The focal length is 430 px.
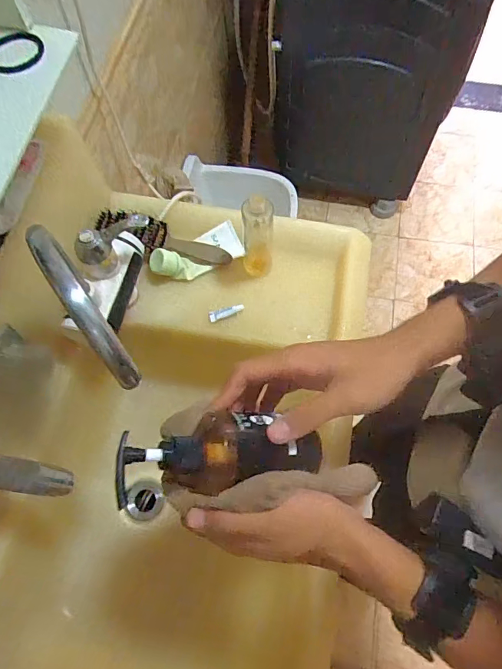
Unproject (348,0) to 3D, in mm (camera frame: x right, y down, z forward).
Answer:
(245, -838, 1124)

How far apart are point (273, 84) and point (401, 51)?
39.6 cm

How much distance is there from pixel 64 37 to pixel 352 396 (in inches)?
19.89

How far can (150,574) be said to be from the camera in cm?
62.9

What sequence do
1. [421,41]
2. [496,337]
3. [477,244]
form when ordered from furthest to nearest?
[477,244]
[421,41]
[496,337]

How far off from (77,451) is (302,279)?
1.451 ft

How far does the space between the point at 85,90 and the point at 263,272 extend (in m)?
0.442

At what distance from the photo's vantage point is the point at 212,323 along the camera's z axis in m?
0.650

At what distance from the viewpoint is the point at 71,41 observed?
507 millimetres

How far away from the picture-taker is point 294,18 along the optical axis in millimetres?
1193

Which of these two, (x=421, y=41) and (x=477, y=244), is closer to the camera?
(x=421, y=41)

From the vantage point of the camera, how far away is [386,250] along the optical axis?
1.664 meters

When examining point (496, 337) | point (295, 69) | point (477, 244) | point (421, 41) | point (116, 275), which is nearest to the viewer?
point (496, 337)

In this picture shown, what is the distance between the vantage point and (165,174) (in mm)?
1076

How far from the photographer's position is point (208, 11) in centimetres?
137.6

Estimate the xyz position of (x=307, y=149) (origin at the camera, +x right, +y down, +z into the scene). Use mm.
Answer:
(206, -671, 1603)

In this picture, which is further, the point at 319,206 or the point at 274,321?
the point at 319,206

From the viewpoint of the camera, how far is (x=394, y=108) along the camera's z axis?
136.6cm

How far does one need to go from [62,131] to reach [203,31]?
105.2 cm

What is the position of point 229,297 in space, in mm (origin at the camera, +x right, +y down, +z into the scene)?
(-33, -56, 663)

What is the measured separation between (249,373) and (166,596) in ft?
1.542

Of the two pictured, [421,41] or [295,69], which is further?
[295,69]

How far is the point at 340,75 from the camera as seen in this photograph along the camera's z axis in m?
1.319
